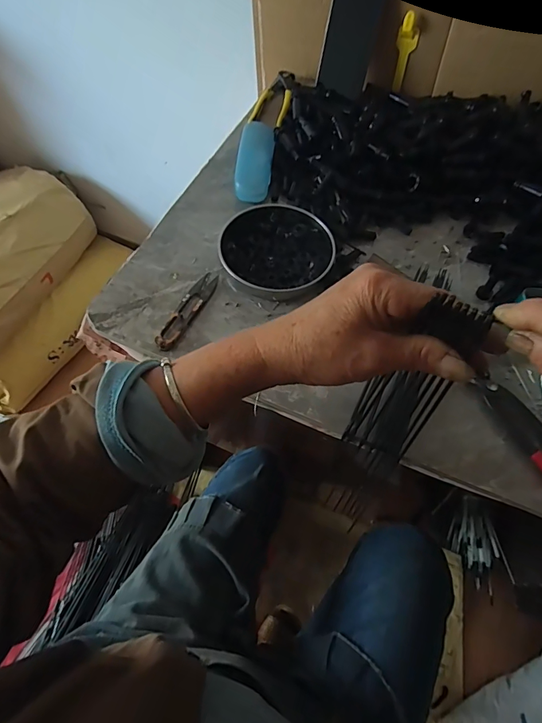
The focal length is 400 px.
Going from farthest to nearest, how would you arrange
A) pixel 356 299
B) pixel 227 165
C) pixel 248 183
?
pixel 227 165 > pixel 248 183 > pixel 356 299

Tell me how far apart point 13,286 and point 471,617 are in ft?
4.80

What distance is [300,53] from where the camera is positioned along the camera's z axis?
0.73 metres

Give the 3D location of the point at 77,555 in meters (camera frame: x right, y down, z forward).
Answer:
(-0.492, 0.494, 1.028)

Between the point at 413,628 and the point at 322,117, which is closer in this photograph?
the point at 413,628

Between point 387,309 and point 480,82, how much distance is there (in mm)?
659

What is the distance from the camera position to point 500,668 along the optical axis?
0.94m

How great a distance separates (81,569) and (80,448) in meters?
0.96

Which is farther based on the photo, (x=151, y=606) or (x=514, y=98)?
(x=514, y=98)

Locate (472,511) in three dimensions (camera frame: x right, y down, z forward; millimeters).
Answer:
(555, 412, 1096)

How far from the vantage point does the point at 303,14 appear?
68.9 centimetres

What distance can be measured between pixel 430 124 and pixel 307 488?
0.86 m

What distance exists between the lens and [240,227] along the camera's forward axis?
53.1 cm

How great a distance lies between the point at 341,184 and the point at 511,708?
112.7cm

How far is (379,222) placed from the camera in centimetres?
56.4

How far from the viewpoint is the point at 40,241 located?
1.13 metres

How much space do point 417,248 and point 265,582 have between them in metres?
0.89

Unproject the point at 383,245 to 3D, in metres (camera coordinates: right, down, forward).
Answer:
(0.153, -0.157, 0.548)

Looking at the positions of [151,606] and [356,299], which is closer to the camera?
[356,299]

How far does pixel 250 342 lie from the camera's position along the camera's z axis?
0.820ft

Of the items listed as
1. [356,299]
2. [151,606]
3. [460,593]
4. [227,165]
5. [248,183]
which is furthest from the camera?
[460,593]

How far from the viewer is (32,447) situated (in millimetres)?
238

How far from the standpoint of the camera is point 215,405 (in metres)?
0.26
